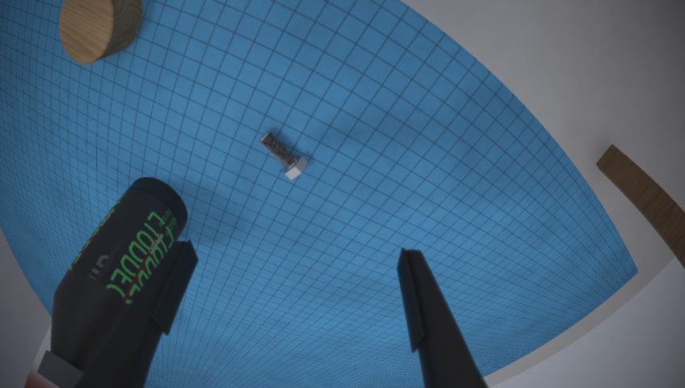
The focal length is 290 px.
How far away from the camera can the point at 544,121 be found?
0.921 meters

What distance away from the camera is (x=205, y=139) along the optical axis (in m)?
0.144

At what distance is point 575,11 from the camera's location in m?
0.643

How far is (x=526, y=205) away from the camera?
17.5cm

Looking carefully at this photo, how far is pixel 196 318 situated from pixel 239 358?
11.6 cm

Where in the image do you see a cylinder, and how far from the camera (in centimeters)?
[98, 27], 8.0 centimeters

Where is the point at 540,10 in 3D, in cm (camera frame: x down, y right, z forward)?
(-62.4, 67.3, 67.1)

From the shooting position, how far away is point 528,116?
0.445ft

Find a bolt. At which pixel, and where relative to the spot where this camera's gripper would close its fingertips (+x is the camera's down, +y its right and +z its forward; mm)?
[284,156], offset (-38, -14, 58)

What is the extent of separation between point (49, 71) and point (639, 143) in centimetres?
200.2

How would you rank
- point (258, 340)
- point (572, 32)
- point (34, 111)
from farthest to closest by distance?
point (572, 32)
point (258, 340)
point (34, 111)

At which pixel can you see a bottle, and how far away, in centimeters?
[110, 276], 10.2 centimeters

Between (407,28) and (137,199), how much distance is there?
172 millimetres

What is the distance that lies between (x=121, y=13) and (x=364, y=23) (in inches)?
4.45

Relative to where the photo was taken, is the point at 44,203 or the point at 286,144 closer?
the point at 286,144

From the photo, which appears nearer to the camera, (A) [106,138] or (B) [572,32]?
(A) [106,138]

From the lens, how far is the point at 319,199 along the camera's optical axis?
0.556 ft

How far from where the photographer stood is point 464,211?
0.579 feet

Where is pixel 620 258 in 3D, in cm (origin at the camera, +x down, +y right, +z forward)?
(8.0, 34.6, 22.9)

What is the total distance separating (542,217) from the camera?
182 mm
